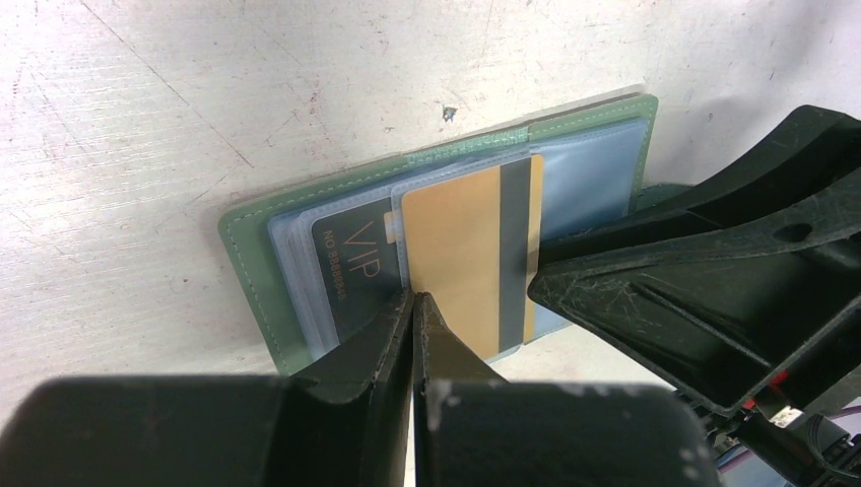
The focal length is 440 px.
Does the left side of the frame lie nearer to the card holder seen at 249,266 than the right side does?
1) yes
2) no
1) yes

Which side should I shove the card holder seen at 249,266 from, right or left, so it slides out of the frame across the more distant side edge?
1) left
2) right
1) left

